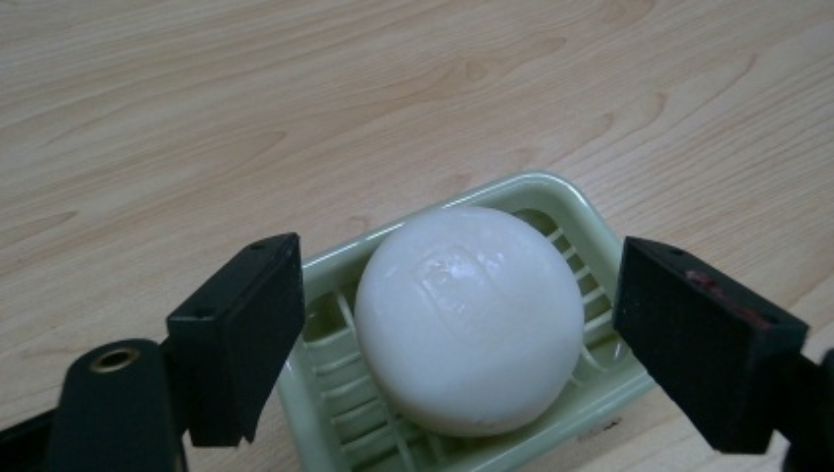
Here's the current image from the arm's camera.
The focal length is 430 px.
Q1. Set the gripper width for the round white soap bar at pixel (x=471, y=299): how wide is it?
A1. around 6.1 cm

